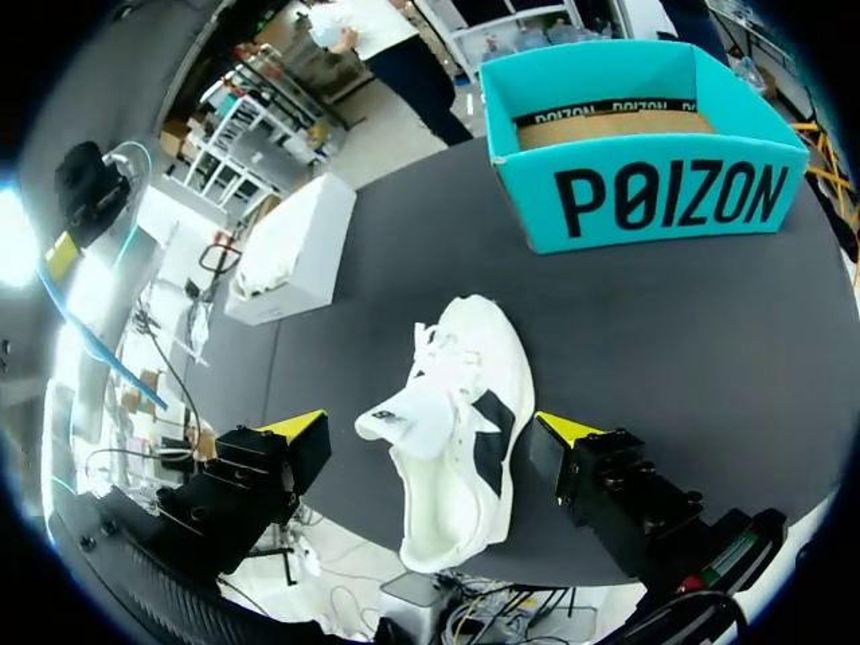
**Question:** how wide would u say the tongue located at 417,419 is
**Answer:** 2.3in

